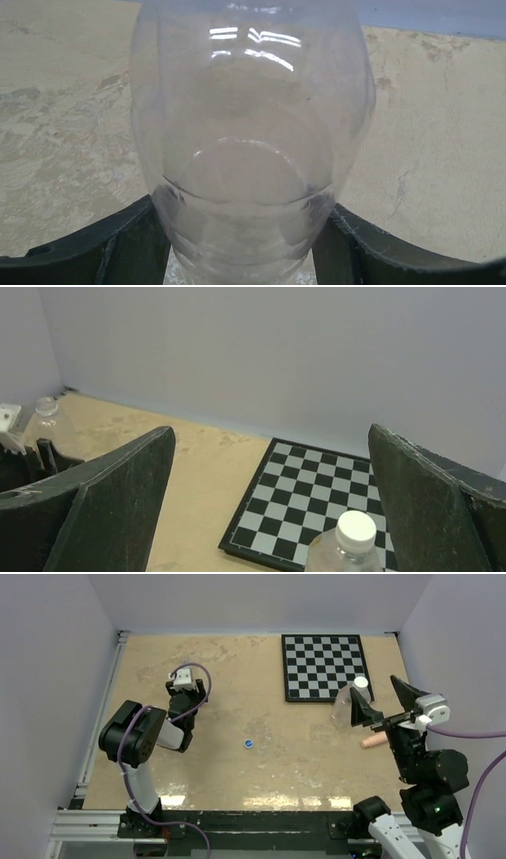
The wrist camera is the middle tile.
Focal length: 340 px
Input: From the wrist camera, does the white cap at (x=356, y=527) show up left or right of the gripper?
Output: Right
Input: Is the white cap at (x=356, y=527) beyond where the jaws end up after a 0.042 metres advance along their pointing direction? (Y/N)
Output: N
